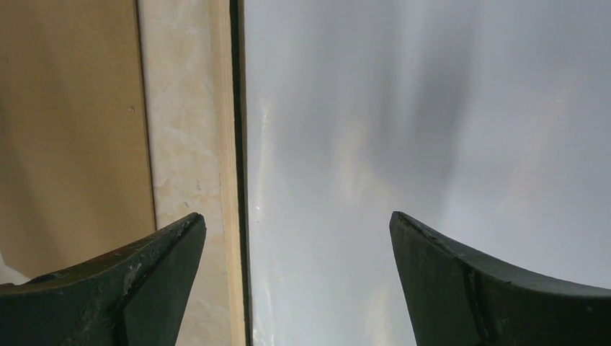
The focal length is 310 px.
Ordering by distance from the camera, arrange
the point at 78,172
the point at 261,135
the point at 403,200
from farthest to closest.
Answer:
the point at 78,172 → the point at 261,135 → the point at 403,200

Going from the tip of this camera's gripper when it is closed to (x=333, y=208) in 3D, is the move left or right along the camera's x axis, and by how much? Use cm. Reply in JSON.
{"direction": "right", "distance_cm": 2.3}

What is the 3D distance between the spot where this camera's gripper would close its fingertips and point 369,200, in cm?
6.7

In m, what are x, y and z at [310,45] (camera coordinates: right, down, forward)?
(0.003, -0.075, 0.180)

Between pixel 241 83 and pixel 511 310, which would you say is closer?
pixel 511 310

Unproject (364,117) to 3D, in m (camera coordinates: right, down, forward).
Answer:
(0.034, -0.034, 0.182)

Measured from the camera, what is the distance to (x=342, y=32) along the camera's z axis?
17.1 cm

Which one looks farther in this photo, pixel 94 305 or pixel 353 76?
pixel 353 76

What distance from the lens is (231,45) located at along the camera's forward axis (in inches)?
7.81

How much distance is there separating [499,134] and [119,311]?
17.6 centimetres

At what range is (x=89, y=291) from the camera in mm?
68

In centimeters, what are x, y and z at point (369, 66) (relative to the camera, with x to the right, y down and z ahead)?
(3.5, -6.0, 17.2)

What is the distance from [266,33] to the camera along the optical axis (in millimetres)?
188

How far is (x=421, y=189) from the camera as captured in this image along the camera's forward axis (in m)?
0.184

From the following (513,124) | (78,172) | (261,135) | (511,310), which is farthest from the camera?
(78,172)

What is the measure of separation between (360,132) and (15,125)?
0.368 m

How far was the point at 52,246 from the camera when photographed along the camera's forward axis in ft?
1.262

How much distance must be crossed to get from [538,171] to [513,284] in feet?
0.391

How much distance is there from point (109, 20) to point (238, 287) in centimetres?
23.6

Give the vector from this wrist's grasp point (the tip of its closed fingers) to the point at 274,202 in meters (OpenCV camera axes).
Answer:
(-0.019, -0.001, 0.079)

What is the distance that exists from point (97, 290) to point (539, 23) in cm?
19.1

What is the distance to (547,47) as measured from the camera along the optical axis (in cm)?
14.0

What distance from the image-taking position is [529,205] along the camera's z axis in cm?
16.4

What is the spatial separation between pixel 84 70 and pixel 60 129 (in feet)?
0.257

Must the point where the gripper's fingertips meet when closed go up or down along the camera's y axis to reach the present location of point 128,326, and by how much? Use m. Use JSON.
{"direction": "down", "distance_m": 0.020}

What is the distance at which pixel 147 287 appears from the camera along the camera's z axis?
9.3 centimetres

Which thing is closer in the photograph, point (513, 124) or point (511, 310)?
point (511, 310)
